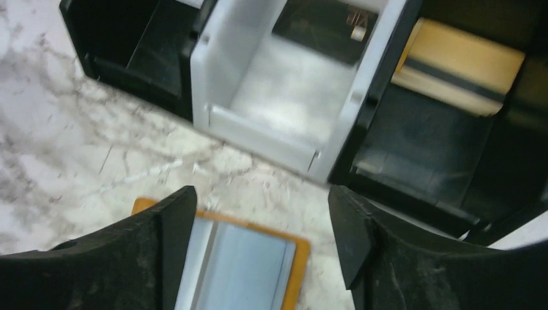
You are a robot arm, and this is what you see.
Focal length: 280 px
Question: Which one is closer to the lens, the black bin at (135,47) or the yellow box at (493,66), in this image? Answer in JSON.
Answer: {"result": "yellow box"}

